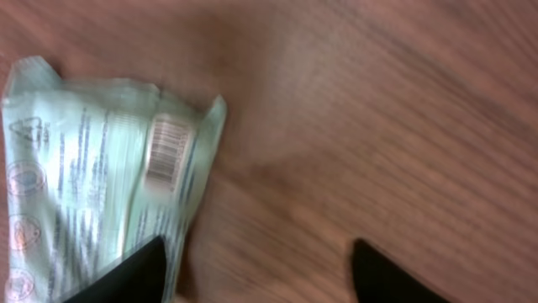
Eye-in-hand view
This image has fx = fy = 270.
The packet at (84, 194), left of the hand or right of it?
left
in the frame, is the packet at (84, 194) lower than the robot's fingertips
no
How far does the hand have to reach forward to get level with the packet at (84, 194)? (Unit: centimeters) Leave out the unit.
2.5
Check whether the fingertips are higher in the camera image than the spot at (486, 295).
yes
